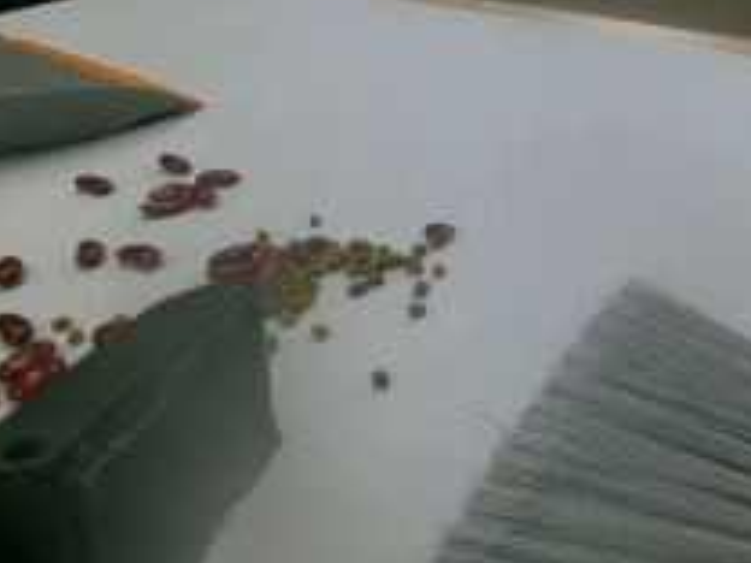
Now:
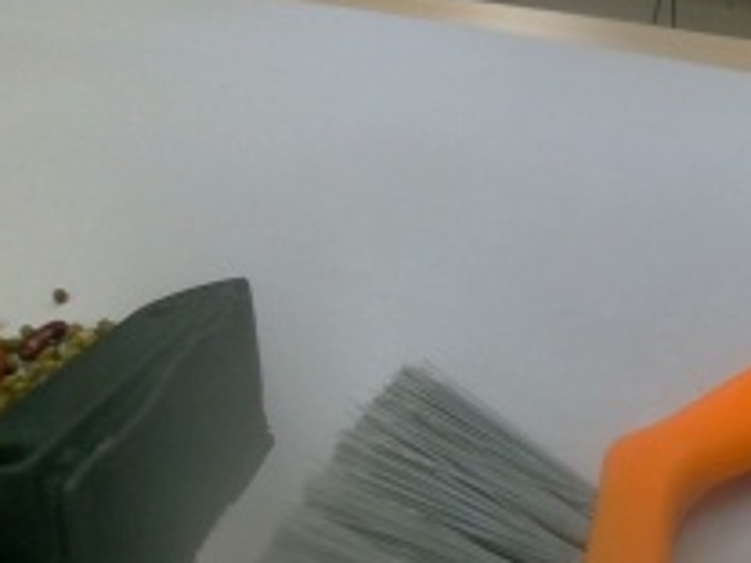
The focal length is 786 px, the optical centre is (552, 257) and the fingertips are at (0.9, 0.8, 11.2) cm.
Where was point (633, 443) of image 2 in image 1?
out of view
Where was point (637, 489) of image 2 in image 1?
out of view
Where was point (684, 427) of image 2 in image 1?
out of view
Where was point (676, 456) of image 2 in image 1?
out of view
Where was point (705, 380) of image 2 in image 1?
out of view
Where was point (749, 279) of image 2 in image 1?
out of view
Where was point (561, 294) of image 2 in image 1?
[747, 244]
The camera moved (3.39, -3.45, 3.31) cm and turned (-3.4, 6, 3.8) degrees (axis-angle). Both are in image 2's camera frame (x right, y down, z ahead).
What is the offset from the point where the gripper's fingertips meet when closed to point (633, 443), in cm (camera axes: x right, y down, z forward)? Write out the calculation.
Match in image 1: out of view, so can't triangulate
Depth by eye ≈ 17.3 cm
Right of the camera = (x - centre x) · depth / focal length = (633 - 552) · 17.3 / 786 = 1.8 cm
Down from the camera = (y - centre y) · depth / focal length = (443 - 257) · 17.3 / 786 = 4.1 cm
From the fingertips = (right, down, depth) - fingertips = (1.8, 4.1, 17.3) - (0.9, 0.8, 11.2) = (0.9, 3.3, 6.1) cm
Between the fingers? no
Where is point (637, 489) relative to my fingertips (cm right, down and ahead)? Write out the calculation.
Match in image 1: out of view, so can't triangulate
Depth by eye ≈ 16.2 cm
Right of the camera = (x - centre x) · depth / focal length = (637 - 552) · 16.2 / 786 = 1.8 cm
Down from the camera = (y - centre y) · depth / focal length = (489 - 257) · 16.2 / 786 = 4.8 cm
From the fingertips = (right, down, depth) - fingertips = (1.8, 4.8, 16.2) - (0.9, 0.8, 11.2) = (0.9, 4.0, 5.0) cm
Between the fingers? no
